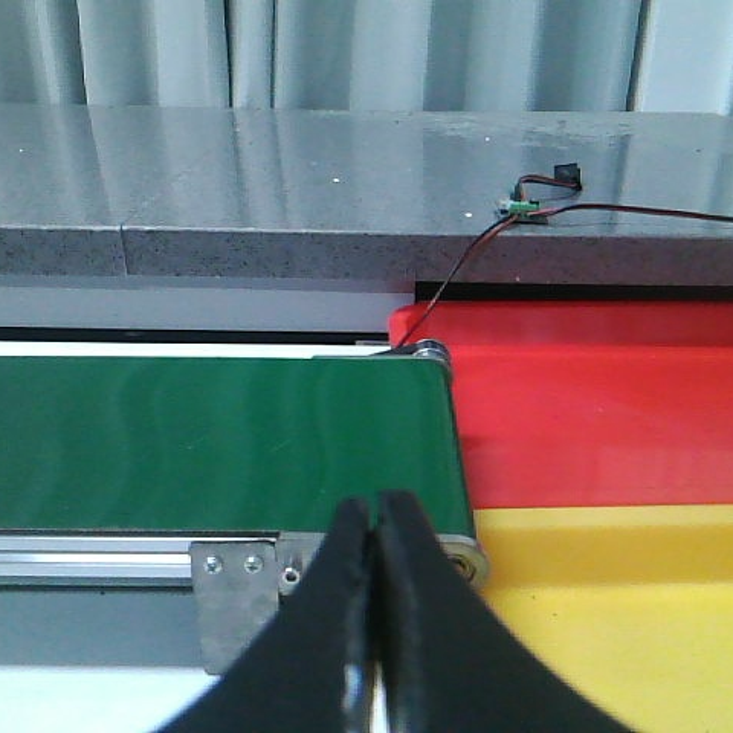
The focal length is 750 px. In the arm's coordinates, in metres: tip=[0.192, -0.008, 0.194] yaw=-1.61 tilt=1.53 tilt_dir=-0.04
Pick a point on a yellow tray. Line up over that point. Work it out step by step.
Yellow tray: at (687, 617)
Spot straight below the gripper: below the picture
Offset right in the picture ≈ 0.135 m
Offset up in the picture ≈ 0.173 m
Picture right, in the arm's axes = (cos(yaw), sin(yaw)) = (cos(-1.61), sin(-1.61)) = (-0.039, -0.999)
Picture up, in the arm's axes = (-sin(yaw), cos(yaw)) = (0.999, -0.039)
Move = offset right × picture right + offset up × picture up = 0.135 × (-0.039, -0.999) + 0.173 × (0.999, -0.039) = (0.168, -0.142) m
New position = tip + move = (0.192, -0.008) + (0.168, -0.142) = (0.360, -0.150) m
Distance to move = √(0.168² + (-0.142)²) = 0.220 m
Already lined up (within 0.02 m)? 0.220 ≥ 0.02, so no
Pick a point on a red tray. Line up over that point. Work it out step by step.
Red tray: at (593, 403)
Spot straight below the gripper: below the picture
Offset right in the picture ≈ 0.143 m
Offset up in the picture ≈ 0.367 m
Picture right, in the arm's axes = (cos(yaw), sin(yaw)) = (cos(-1.61), sin(-1.61)) = (-0.039, -0.999)
Picture up, in the arm's axes = (-sin(yaw), cos(yaw)) = (0.999, -0.039)
Move = offset right × picture right + offset up × picture up = 0.143 × (-0.039, -0.999) + 0.367 × (0.999, -0.039) = (0.361, -0.157) m
New position = tip + move = (0.192, -0.008) + (0.361, -0.157) = (0.553, -0.165) m
Distance to move = √(0.361² + (-0.157)²) = 0.394 m
Already lined up (within 0.02 m)? 0.394 ≥ 0.02, so no
